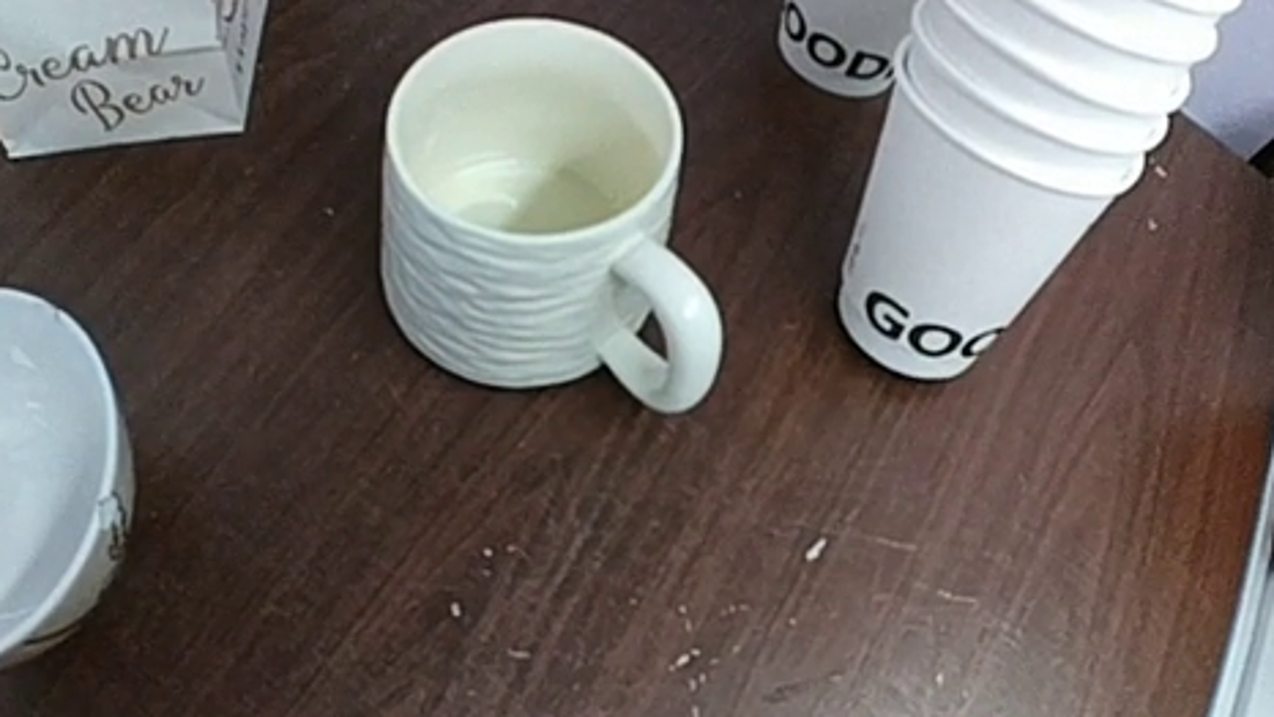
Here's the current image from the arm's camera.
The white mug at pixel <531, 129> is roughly 0.087 meters across.
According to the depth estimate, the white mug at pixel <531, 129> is 0.321 meters from the camera.
